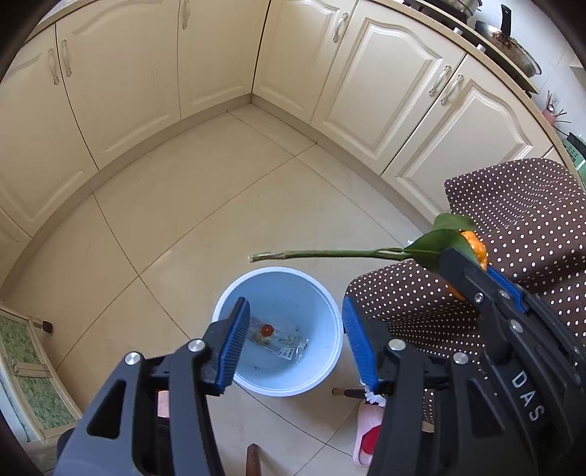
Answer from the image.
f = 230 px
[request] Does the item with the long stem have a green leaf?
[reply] Yes, it does.
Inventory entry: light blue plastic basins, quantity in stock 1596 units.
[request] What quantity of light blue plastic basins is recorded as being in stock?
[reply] The recorded quantity in stock is 1596 units.
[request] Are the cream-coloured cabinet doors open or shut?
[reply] The cabinet doors are shut.
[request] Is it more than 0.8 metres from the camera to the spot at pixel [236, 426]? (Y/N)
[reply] N
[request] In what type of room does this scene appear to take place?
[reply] The scene appears to take place in a kitchen.
